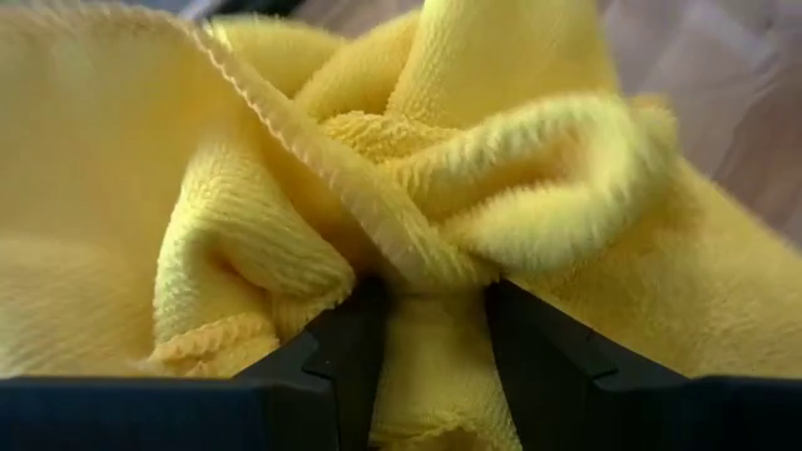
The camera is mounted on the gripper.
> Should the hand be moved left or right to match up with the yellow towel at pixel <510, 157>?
right
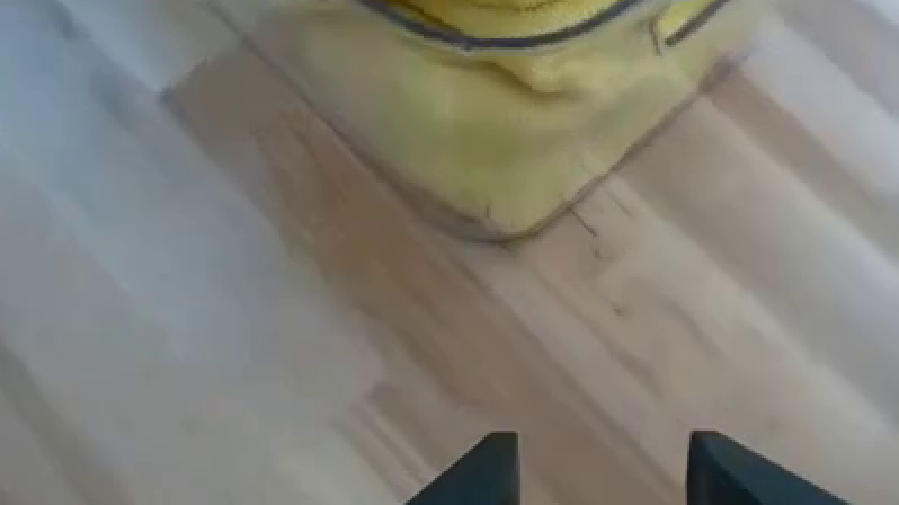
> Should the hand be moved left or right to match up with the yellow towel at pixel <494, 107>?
left
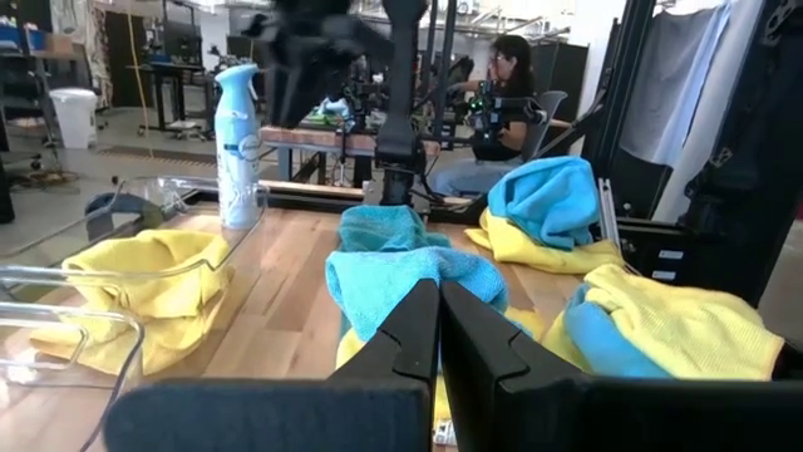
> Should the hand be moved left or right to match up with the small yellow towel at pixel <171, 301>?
left
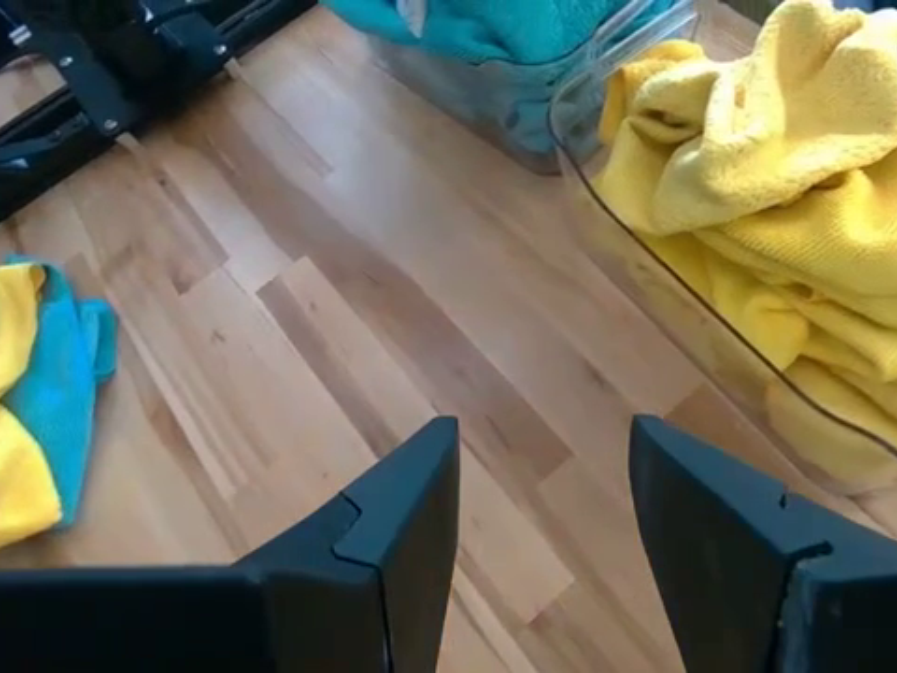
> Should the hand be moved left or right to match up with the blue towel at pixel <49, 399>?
left
